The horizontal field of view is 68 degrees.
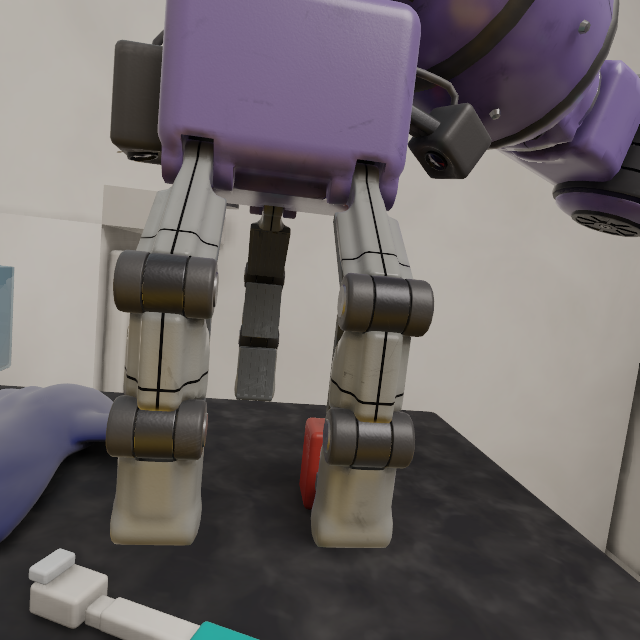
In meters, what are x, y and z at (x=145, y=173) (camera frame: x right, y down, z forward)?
(-0.518, -0.435, 1.400)

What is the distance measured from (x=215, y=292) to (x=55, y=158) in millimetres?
1522

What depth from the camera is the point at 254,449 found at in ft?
1.730

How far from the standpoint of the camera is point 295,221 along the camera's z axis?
1.479 m

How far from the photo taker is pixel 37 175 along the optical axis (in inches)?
53.54

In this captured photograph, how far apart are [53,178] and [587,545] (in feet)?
4.968

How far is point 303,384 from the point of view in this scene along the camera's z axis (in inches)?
60.93

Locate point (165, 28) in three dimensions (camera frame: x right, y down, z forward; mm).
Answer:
(-46, -87, 140)

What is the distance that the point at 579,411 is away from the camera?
170.5cm

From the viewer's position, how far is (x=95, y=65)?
1.346 meters

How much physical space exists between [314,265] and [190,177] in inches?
54.05

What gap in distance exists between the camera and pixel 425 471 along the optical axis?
517 millimetres

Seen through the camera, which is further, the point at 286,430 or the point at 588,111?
the point at 286,430

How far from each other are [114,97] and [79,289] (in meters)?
0.923

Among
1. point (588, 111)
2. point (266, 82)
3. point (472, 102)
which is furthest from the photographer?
point (588, 111)

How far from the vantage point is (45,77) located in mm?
1332

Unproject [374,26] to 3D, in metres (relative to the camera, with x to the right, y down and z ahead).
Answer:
(0.017, -0.090, 0.145)

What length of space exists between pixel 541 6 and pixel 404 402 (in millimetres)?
1472

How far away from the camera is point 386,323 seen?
0.382 feet

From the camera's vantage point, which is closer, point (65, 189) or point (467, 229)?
point (65, 189)

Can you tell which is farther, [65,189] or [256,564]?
[65,189]

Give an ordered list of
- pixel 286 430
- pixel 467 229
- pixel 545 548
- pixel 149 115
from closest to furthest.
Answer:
pixel 149 115 → pixel 545 548 → pixel 286 430 → pixel 467 229

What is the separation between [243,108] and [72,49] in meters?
1.538
